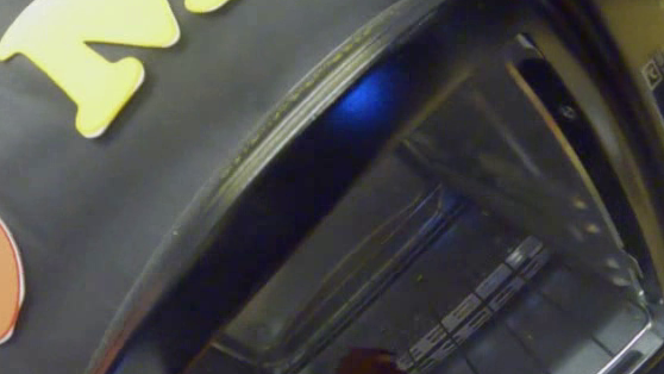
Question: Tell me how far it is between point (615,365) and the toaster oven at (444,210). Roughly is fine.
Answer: 19 cm.

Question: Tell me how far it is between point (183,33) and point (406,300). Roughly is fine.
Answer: 42 cm.

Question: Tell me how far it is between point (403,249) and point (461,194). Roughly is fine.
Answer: 6 cm.

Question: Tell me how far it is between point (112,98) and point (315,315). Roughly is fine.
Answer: 38 cm.

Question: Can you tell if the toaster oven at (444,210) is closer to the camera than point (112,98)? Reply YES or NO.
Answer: YES.

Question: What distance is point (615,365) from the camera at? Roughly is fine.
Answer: 11 cm.

